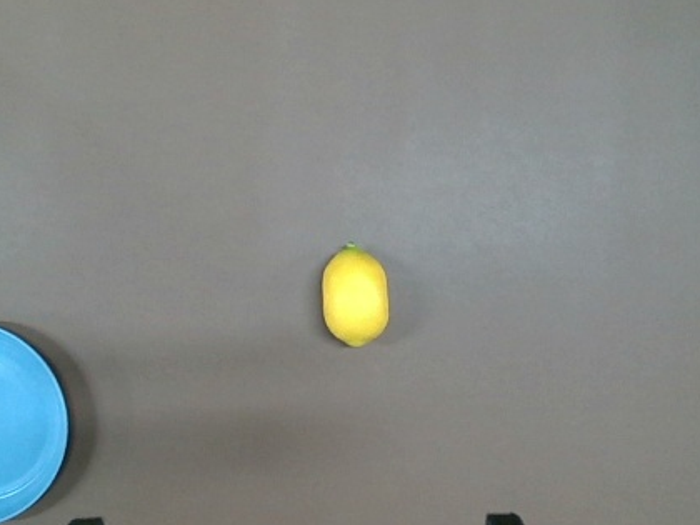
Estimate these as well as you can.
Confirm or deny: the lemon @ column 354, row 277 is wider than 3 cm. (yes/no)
yes
